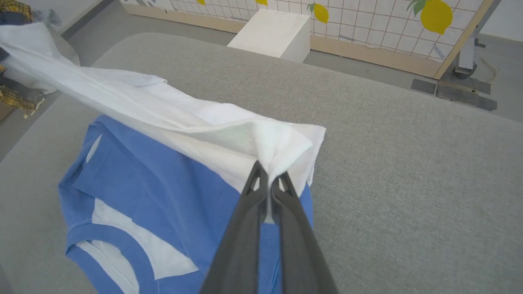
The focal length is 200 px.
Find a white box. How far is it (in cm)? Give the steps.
Location: (275, 34)
Edges: (243, 26), (309, 40)
Size in the image = sqrt((309 - 243)**2 + (40 - 26)**2) = 67 px
Actual size ~ 26.3 cm
Depth = focal length * actual size / size in the image = 200 * 26.3 / 67 = 78.5 cm
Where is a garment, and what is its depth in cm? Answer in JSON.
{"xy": [149, 203], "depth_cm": 22.3}
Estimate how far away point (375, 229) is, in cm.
18.3
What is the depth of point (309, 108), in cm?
26.7
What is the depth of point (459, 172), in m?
0.198
